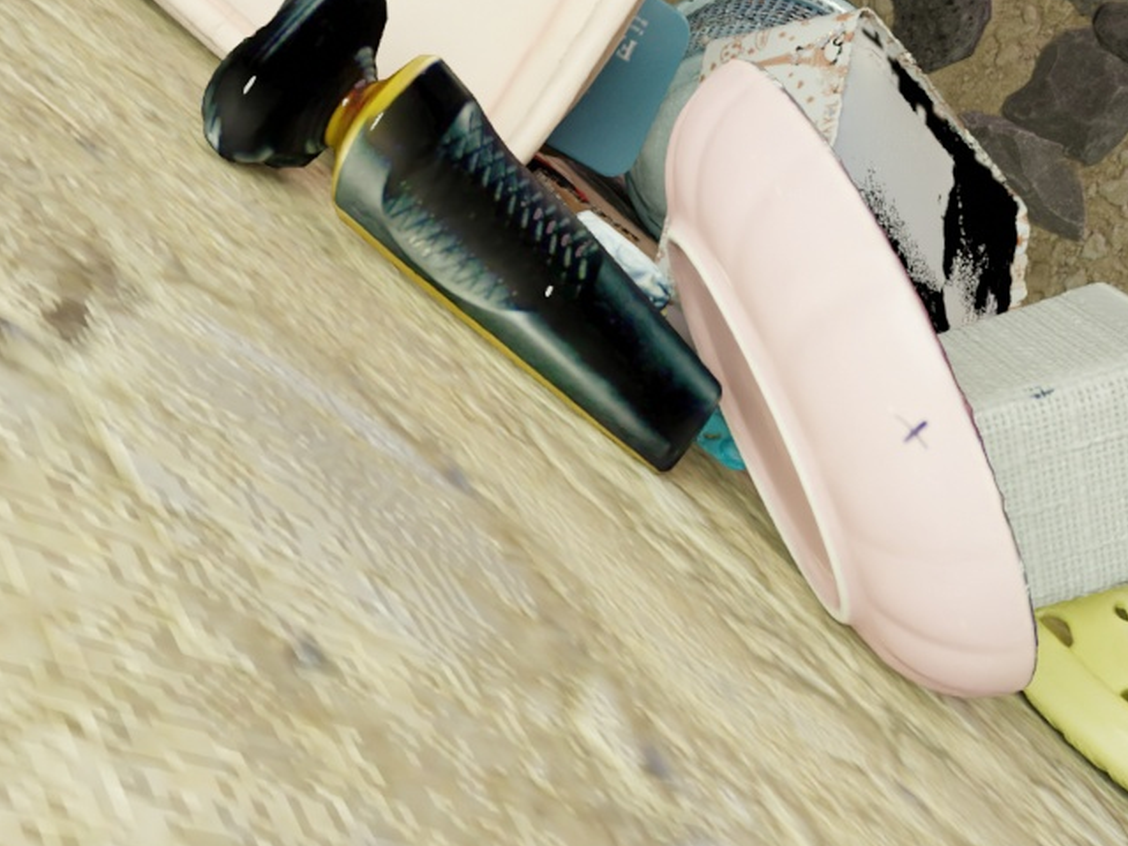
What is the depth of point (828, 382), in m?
0.439
